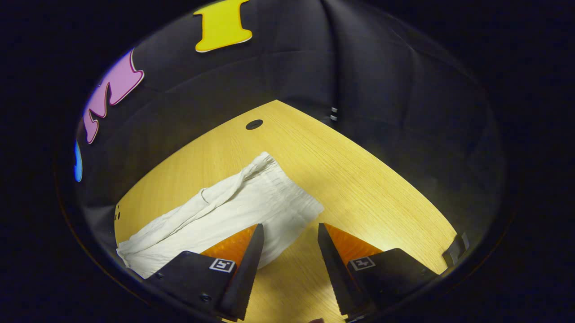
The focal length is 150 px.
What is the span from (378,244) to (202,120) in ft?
2.175

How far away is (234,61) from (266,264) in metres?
0.621

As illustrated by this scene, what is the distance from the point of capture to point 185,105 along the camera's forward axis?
1.255 feet

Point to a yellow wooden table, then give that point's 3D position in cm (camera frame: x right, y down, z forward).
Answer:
[359, 179], at (12.4, 2.9, 23.0)

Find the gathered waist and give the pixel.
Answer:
(288, 192)

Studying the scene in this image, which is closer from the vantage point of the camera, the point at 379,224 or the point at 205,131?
the point at 379,224

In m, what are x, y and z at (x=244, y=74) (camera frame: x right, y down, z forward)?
(-0.162, -0.381, 0.413)

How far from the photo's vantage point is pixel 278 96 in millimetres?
580

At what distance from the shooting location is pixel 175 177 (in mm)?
357

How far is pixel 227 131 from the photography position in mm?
471

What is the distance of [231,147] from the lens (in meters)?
0.393

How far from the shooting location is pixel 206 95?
0.404 m

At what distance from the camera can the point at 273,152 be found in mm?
331

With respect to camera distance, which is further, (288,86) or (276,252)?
(288,86)

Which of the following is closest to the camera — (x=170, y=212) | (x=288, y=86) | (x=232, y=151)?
(x=170, y=212)

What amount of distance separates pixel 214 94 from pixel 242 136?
0.236 metres

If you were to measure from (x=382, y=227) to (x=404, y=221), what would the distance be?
4.2 centimetres

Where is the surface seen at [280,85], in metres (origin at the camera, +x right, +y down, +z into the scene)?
(-0.034, -0.389, 0.530)

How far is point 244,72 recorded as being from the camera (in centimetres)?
40.3
